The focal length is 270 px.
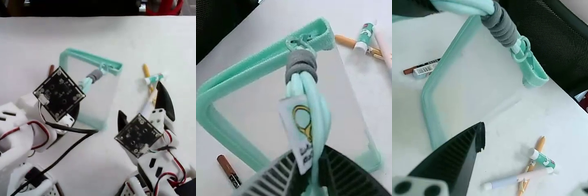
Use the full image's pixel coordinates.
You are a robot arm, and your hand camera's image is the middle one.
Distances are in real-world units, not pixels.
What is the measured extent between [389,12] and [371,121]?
0.20 metres

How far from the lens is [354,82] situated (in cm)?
41.6

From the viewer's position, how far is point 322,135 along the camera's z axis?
4.85 inches

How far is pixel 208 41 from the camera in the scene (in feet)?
1.94

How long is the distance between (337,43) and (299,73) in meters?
0.35

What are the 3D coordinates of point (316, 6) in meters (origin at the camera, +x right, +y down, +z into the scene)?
(0.044, -0.178, 0.522)

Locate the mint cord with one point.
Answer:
(308,97)

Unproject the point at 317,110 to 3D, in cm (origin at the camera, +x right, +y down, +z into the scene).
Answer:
(1.1, 0.6, 12.3)

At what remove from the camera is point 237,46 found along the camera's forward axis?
0.56 meters

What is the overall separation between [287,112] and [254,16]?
50.2 cm

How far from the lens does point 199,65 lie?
0.57m

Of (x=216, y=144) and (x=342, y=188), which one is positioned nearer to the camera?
(x=342, y=188)

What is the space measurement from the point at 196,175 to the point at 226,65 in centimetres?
21.0

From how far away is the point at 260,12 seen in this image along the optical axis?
578 mm

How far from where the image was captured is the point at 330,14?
49.9 centimetres

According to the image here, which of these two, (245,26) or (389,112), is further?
(245,26)

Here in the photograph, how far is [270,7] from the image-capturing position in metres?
0.57
